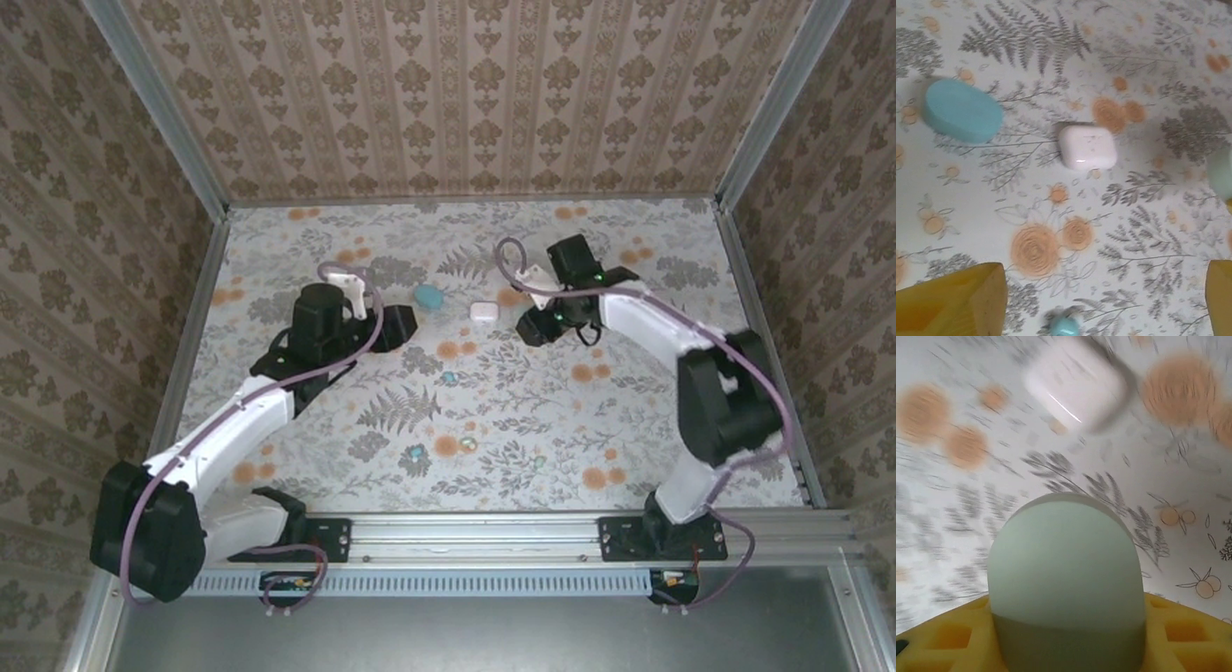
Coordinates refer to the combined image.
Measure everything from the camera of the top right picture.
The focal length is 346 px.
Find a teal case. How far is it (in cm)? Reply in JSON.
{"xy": [962, 110], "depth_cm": 26.2}
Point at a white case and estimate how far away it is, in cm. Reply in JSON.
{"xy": [1087, 147], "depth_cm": 32.0}
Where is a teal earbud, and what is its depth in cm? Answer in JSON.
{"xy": [1065, 327], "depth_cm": 24.7}
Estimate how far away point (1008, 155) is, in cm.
29.6
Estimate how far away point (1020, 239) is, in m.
0.27
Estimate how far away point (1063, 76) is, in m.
0.37
